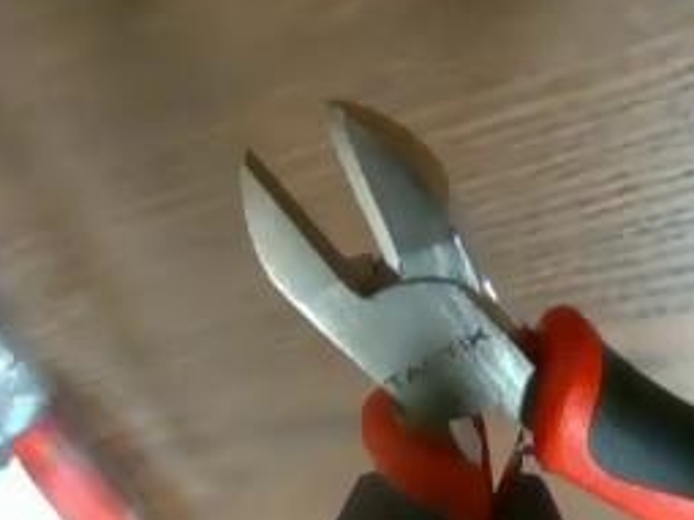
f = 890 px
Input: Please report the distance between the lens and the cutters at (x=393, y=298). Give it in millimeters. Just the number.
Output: 82
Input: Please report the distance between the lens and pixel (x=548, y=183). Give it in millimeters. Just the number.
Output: 168
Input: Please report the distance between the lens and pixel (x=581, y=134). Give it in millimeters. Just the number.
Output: 162
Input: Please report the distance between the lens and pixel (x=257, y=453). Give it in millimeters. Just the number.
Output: 212
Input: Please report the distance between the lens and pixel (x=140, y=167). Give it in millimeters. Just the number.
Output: 175
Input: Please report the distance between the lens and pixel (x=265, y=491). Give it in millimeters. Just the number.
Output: 219
